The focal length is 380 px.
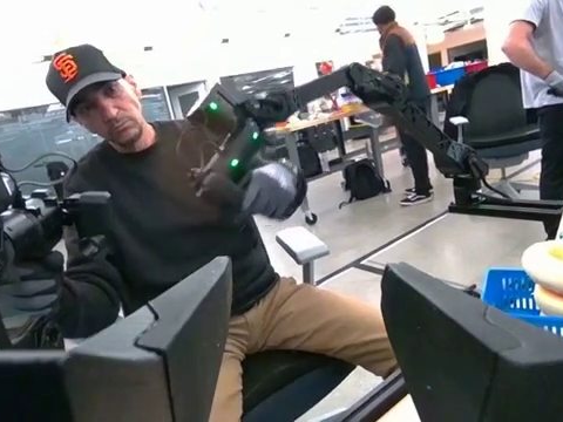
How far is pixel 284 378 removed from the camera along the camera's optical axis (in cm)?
80.6

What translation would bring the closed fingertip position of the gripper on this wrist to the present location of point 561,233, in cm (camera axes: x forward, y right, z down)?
(55.0, 47.1, 2.1)

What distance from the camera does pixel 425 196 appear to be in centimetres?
374.7

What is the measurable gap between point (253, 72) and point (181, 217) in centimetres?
443.5

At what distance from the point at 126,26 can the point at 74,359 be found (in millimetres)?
5077

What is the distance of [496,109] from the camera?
3.056 metres

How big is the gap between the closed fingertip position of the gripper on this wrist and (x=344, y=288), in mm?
2411

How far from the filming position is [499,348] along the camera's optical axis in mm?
60

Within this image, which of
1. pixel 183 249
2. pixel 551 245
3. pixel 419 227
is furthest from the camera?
pixel 419 227

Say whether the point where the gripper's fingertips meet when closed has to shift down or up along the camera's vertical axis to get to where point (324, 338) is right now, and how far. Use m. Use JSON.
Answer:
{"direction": "down", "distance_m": 0.259}

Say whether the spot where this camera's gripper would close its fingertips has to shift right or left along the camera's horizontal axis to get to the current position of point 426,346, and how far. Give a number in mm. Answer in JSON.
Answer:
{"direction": "right", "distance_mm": 22}

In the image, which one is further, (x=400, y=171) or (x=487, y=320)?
(x=400, y=171)

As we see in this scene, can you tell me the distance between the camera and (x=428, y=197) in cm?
381.2

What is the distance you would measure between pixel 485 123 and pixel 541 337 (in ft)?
11.437

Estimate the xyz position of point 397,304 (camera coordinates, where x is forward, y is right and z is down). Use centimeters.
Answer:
(9.3, 2.8, 2.3)

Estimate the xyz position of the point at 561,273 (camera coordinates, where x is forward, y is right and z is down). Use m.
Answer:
(0.403, 0.293, 0.066)

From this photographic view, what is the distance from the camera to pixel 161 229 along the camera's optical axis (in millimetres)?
778

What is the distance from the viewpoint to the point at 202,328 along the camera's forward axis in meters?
0.076

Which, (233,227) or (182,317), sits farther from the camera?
(233,227)

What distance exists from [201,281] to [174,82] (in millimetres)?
4939

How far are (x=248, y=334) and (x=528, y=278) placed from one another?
571 mm

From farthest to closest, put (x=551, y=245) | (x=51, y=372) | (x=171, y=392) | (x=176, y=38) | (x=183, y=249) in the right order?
(x=176, y=38) > (x=183, y=249) > (x=551, y=245) > (x=171, y=392) > (x=51, y=372)

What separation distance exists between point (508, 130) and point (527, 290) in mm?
3025

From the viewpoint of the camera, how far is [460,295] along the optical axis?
0.079 metres

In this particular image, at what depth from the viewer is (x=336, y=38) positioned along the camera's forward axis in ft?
16.713

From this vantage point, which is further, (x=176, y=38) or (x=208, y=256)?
(x=176, y=38)

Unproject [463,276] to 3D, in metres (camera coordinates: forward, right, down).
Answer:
(2.298, 1.089, 0.389)
